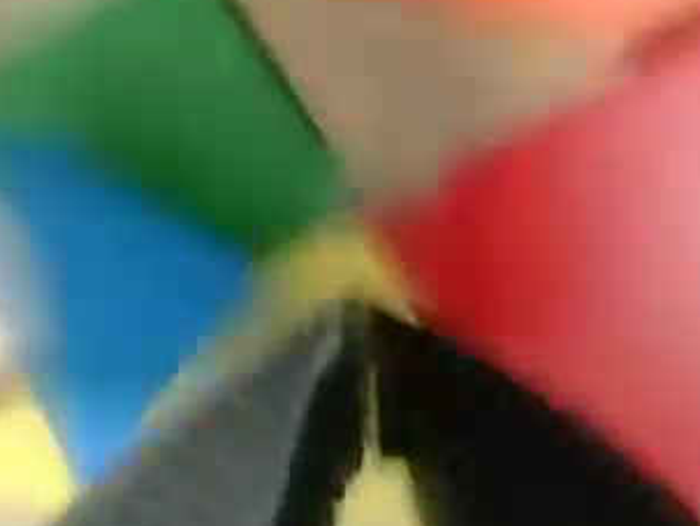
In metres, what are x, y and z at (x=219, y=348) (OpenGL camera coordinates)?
(-0.015, -0.010, -0.128)

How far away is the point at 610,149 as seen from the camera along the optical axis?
11.0 cm

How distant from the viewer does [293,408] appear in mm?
107

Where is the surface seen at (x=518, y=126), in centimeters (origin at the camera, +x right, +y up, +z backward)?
(1.8, 1.5, -11.1)

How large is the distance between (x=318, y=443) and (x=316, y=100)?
0.036 meters

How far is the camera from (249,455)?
3.94 inches

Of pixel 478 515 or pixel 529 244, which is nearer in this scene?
pixel 478 515

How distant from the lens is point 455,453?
0.334 feet

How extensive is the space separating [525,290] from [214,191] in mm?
37

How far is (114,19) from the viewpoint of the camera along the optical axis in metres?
0.113

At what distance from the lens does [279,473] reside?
0.097 metres

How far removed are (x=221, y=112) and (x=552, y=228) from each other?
39mm

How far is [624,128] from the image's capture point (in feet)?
0.359

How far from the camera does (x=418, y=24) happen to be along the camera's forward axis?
108 mm

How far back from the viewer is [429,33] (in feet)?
0.356

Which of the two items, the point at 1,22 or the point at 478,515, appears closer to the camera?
the point at 478,515

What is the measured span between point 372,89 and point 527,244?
25mm

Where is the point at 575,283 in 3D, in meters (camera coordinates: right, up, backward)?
(0.026, -0.002, -0.118)

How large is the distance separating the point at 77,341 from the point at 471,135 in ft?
0.149
